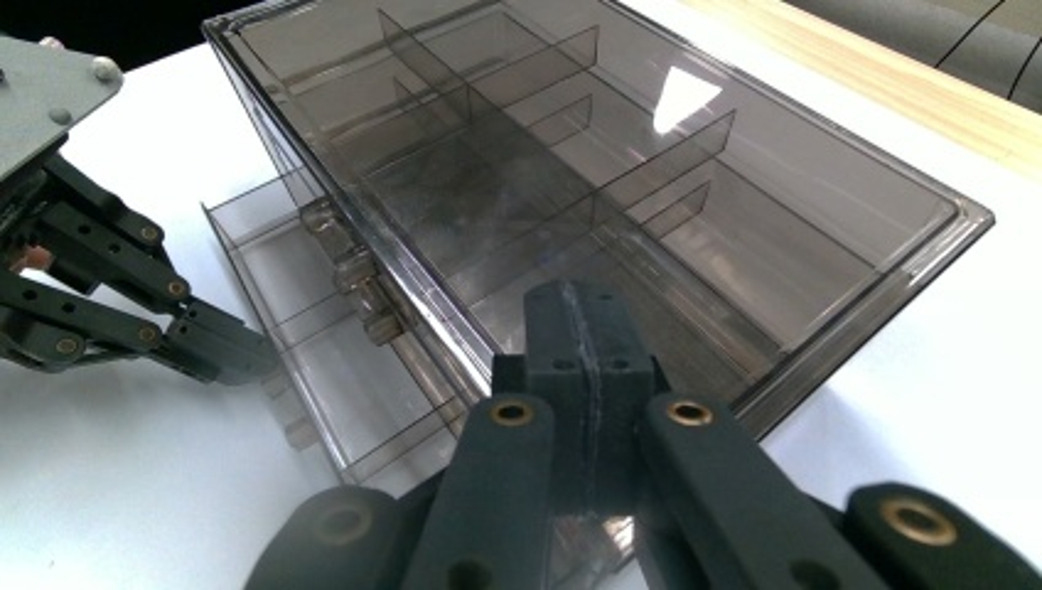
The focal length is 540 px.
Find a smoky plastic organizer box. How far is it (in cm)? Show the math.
Location: (686, 99)
Endpoints: (227, 246), (977, 236)
Apparent size = √((977 − 227)² + (246 − 236)²) = 750 px
Physical size ≈ 30.4 cm
Distance from the camera = focal length × physical size ÷ apparent size = 540 × 30.4 ÷ 750 = 21.9 cm
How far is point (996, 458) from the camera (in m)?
0.198
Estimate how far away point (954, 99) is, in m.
0.321
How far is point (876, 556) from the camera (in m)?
0.052
